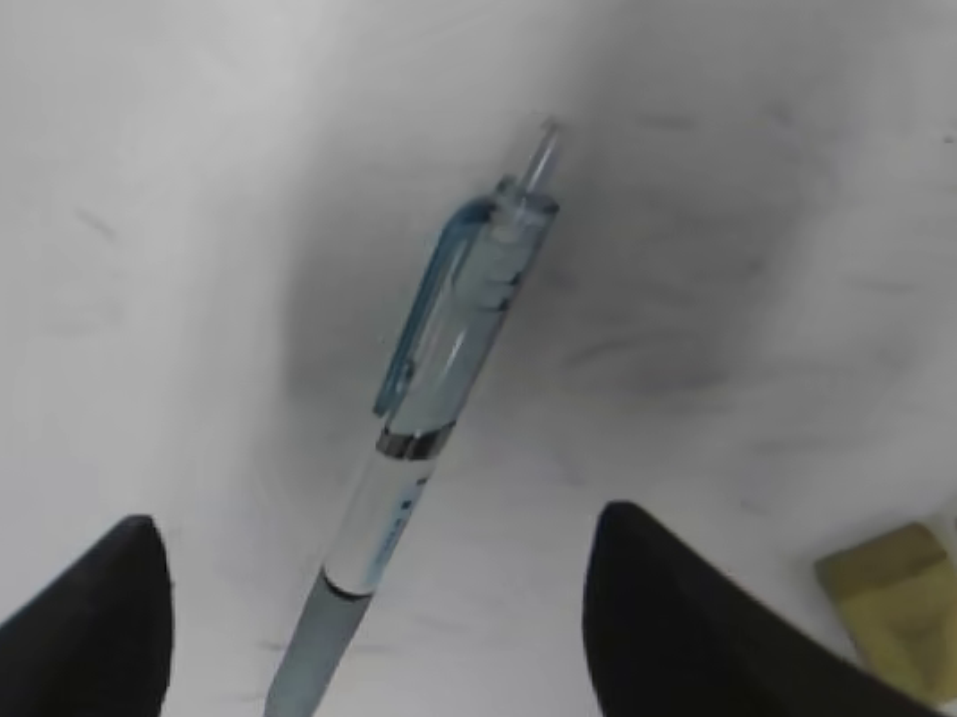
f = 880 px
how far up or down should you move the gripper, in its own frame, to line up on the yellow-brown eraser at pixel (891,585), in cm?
2.6 cm down.
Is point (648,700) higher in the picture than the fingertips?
No.
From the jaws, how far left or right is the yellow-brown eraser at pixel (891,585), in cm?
9.5 cm to the right.
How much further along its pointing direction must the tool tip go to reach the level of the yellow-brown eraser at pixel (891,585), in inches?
Approximately 1.3 in.
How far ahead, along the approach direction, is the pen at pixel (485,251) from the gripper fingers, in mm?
Approximately 47 mm.
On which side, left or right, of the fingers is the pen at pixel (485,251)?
Right.
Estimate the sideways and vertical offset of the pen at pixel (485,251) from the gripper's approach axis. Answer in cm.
1.9 cm to the right, then 3.4 cm up.
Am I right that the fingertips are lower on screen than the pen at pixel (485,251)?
Yes.
